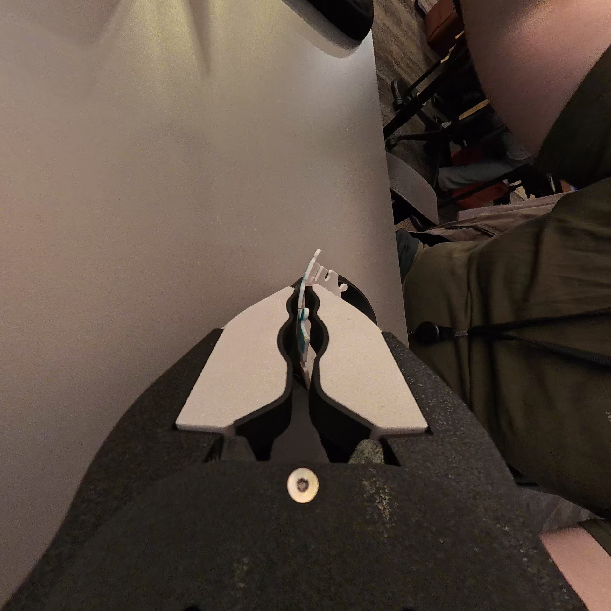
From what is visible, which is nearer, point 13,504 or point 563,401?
point 13,504

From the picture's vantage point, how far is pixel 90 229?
0.387 ft

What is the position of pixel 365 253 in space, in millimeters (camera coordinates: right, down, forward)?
(54, -46, 230)

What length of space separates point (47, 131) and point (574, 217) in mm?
459

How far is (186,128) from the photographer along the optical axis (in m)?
0.15

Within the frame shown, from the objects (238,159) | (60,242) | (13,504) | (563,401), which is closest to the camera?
(13,504)

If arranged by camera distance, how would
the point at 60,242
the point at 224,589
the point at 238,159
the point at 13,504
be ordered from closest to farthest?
the point at 224,589
the point at 13,504
the point at 60,242
the point at 238,159

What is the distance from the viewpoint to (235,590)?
3.8cm

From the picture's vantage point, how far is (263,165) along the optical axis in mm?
183

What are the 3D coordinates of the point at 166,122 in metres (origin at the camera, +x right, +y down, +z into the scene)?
(-0.080, -0.105, 0.148)

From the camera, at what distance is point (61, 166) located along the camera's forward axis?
116 millimetres

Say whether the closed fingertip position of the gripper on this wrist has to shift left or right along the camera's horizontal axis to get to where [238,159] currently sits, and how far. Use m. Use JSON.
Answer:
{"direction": "left", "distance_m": 0.044}

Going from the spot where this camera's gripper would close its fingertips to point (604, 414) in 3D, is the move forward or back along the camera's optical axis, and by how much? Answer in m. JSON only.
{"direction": "forward", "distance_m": 0.099}

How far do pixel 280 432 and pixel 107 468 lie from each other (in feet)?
0.13

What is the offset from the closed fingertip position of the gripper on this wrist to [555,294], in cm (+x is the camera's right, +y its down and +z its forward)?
(27.7, -0.4, 13.9)

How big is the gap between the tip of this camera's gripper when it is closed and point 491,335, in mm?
288

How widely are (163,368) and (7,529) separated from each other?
0.07m

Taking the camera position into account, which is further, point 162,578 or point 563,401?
point 563,401

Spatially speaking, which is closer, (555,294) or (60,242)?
(60,242)

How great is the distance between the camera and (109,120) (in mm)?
131

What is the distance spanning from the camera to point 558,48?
24.1cm

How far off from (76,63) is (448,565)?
0.747ft

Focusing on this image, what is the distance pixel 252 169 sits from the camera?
0.579 feet

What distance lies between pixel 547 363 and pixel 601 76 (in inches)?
10.83

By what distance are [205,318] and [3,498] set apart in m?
0.09

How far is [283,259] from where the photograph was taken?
0.583 feet

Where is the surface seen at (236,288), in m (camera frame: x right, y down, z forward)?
(-0.041, -0.010, 0.154)
